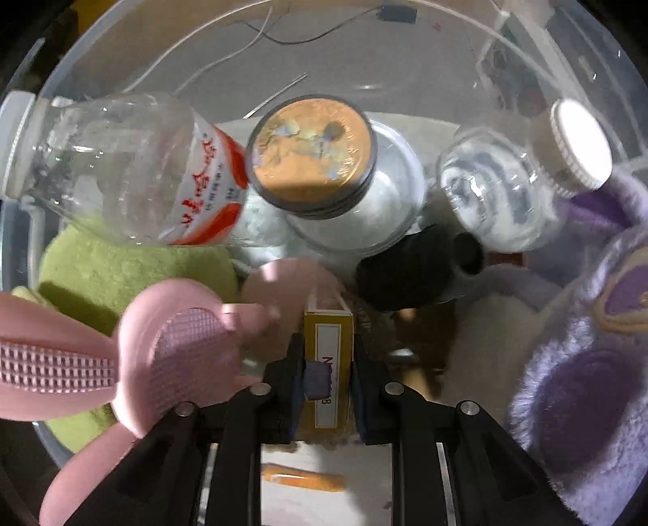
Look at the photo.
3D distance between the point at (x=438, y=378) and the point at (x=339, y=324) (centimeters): 13.9
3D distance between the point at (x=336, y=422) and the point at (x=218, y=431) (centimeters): 5.7
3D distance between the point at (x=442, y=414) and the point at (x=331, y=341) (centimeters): 5.4
